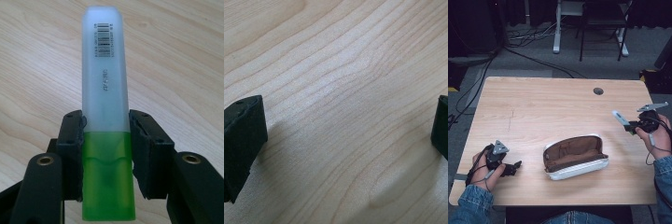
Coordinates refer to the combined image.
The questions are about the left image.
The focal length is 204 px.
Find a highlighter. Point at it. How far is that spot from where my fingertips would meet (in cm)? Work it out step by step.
Where the fingertips would meet: at (104, 123), depth ≈ 11.2 cm
Highlighter: at (106, 112), depth ≈ 8.9 cm
Ahead = object depth - fingertip depth = 8.9 - 11.2 = -2.3 cm
Right of the fingertips ≈ -0.1 cm
Down from the fingertips ≈ -0.6 cm
Distance = √(ahead² + right² + down²) = √((-2.3)² + (-0.1)² + (-0.6)²) = 2.4 cm
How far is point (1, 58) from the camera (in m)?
0.224
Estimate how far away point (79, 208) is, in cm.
16.2
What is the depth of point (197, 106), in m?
0.199
